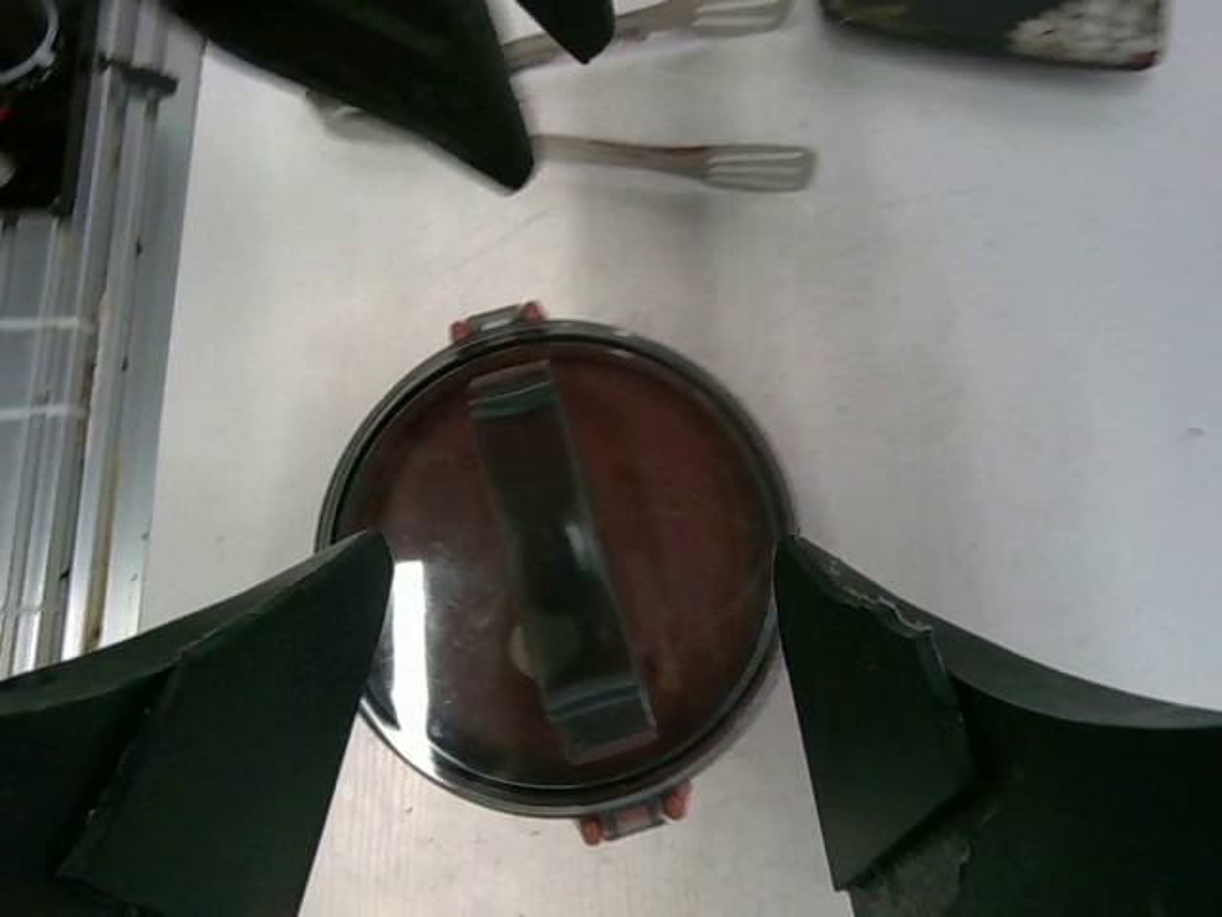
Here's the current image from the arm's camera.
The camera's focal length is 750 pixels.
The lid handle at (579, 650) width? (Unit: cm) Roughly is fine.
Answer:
It measures about 2 centimeters.
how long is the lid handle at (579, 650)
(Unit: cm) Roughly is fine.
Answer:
Roughly 11 centimeters at its longest.
